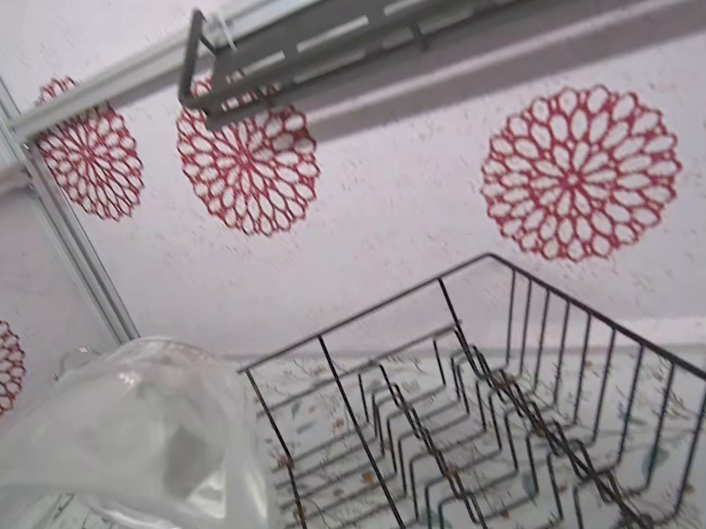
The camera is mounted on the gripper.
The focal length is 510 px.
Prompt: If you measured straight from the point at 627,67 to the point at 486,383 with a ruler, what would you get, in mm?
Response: Around 308 millimetres.

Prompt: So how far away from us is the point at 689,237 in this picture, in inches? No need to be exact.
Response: Around 21 inches.

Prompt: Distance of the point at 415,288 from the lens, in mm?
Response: Around 616 millimetres.

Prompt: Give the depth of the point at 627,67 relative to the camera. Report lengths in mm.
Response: Around 483 millimetres.

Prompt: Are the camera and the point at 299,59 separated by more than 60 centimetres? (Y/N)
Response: N.

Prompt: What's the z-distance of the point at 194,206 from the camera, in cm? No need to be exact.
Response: Around 71 centimetres.

